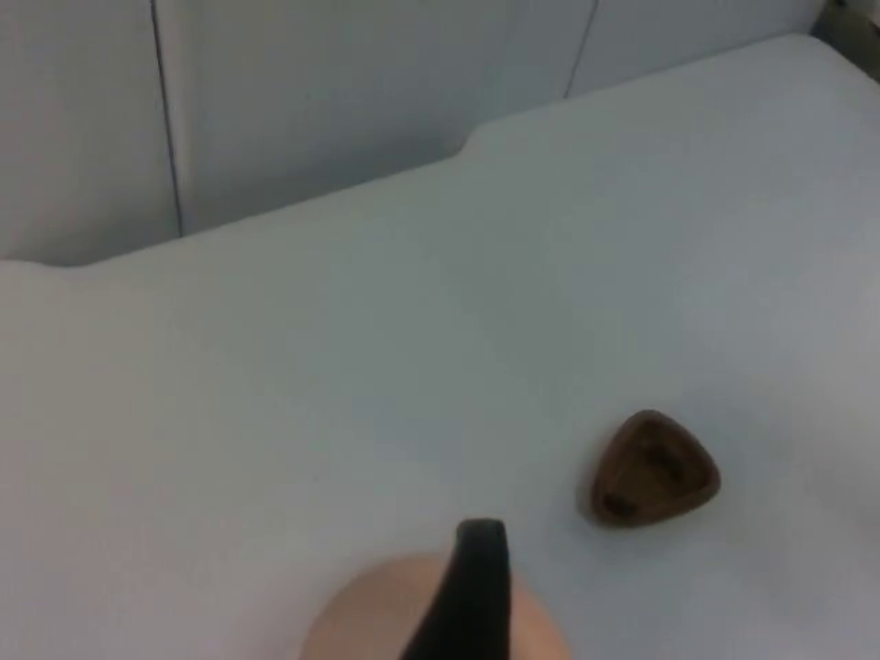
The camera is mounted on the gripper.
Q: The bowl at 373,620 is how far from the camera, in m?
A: 0.471 m
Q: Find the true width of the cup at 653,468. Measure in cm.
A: 6.5 cm
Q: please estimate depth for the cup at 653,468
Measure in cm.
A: 58.8 cm
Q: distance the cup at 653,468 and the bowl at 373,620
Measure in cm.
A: 22.9 cm
